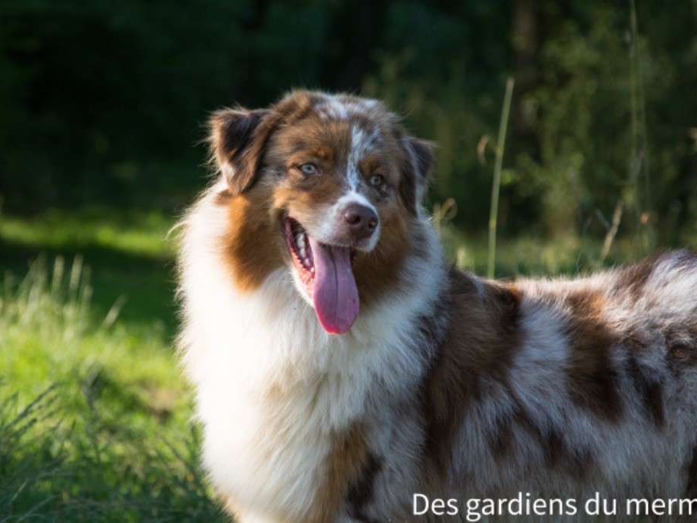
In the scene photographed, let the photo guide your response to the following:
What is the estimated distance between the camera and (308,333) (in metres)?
3.76

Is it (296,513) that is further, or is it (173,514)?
(173,514)

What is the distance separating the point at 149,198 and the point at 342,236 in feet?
63.0

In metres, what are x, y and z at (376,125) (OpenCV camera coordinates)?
(0.12, -0.56, 3.98)

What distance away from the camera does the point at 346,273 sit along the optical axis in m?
3.72

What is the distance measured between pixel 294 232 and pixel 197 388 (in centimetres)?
81

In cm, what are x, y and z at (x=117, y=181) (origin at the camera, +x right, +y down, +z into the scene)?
(-483, -167, 2002)

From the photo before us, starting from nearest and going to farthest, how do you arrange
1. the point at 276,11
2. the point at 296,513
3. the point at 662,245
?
1. the point at 296,513
2. the point at 662,245
3. the point at 276,11

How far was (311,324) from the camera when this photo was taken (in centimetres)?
377

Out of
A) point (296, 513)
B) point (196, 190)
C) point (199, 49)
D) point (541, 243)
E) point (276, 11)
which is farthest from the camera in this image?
point (276, 11)

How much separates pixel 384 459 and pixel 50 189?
13961 millimetres

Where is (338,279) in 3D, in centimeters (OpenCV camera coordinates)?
(-4, 7, 370)

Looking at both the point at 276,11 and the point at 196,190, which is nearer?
the point at 196,190

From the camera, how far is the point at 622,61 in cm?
1471

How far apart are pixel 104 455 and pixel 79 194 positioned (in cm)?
1328

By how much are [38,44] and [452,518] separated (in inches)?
486

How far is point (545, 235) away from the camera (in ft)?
52.9

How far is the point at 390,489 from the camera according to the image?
142 inches

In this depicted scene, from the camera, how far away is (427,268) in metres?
3.92

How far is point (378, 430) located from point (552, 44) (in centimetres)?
1399

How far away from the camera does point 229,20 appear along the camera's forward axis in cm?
1772

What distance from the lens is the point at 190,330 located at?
13.5 ft

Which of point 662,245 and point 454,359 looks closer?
point 454,359
